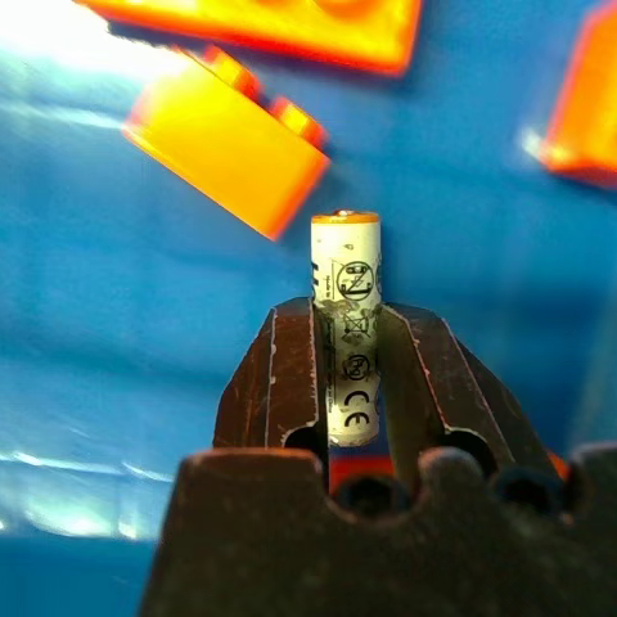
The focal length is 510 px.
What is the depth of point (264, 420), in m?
0.067
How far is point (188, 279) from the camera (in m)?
0.116
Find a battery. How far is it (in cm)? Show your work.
Location: (346, 237)
Edge pixels: (346, 211), (346, 445)
Size in the image = 445 − 211 = 234 px
Real size ≈ 5.3 cm
Depth = focal length × real size / size in the image = 510 × 5.3 / 234 = 11.6 cm
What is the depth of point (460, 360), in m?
0.080
